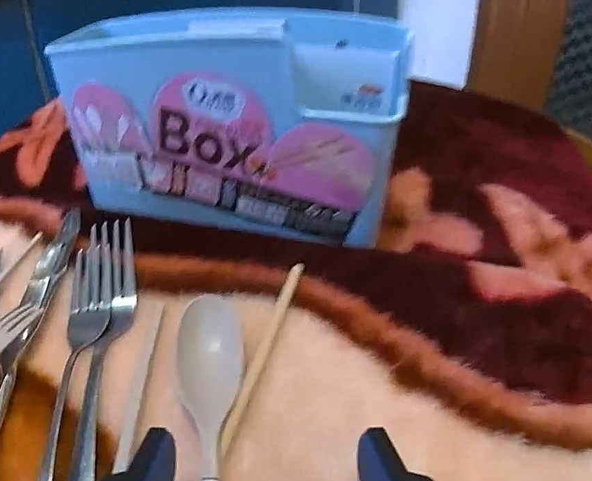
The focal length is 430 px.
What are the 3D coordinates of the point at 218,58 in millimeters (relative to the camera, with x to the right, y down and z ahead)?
(-32, -81, 172)

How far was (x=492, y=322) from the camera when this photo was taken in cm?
18.7

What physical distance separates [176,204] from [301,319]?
0.103 m

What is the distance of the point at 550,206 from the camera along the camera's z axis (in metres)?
0.274

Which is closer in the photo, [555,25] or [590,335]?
[590,335]

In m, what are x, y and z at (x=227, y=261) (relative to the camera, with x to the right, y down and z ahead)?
(-0.035, 0.010, 0.213)

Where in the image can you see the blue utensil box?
(233, 128)

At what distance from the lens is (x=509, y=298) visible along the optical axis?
7.86 inches

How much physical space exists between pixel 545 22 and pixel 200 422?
4.594ft

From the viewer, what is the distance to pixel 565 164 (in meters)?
0.334

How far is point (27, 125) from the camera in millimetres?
378

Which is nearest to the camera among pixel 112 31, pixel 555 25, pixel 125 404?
pixel 125 404

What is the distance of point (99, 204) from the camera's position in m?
0.256

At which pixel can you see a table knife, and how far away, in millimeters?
(50, 266), 207 millimeters

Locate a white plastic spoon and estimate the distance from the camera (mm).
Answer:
(209, 345), 162 mm

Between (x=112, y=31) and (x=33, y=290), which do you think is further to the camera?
(x=112, y=31)

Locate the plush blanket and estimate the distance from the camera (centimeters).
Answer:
(504, 438), 14.1 centimeters

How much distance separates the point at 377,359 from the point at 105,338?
0.395 ft

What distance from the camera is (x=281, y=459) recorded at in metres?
0.135

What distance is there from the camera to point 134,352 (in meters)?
0.169

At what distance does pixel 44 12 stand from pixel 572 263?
790 mm
